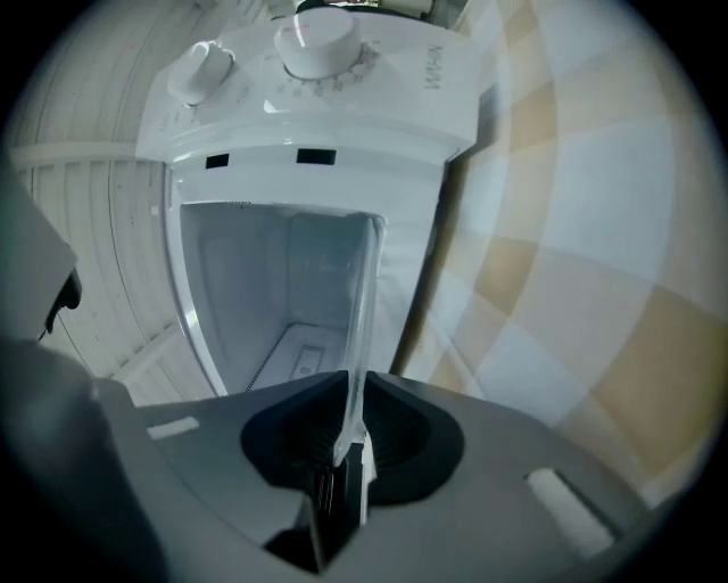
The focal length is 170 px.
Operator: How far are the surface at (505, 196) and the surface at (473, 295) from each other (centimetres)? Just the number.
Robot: 5.4
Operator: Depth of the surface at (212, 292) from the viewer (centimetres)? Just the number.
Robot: 16.6
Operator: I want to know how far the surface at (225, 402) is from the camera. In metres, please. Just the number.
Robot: 0.058
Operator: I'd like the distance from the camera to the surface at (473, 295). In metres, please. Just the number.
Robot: 0.086
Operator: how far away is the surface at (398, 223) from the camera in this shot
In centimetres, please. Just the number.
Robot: 10.8
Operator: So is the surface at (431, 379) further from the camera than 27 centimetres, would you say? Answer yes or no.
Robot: no
